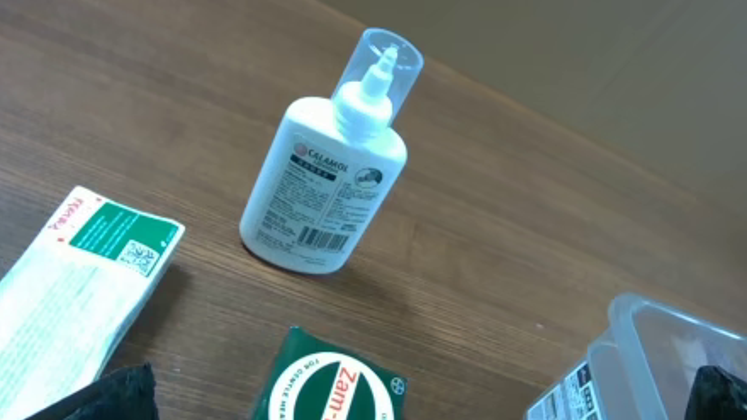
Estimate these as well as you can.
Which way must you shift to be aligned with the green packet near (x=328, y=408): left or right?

Left.

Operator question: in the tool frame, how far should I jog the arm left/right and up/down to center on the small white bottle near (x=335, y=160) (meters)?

Left by 0.043 m and down by 0.026 m.

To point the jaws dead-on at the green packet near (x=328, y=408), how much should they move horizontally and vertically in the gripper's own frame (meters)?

Left by 0.041 m and down by 0.109 m.

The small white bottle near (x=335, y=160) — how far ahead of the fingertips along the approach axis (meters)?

0.170 m.

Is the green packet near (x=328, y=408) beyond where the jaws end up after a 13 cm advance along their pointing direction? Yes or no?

No.

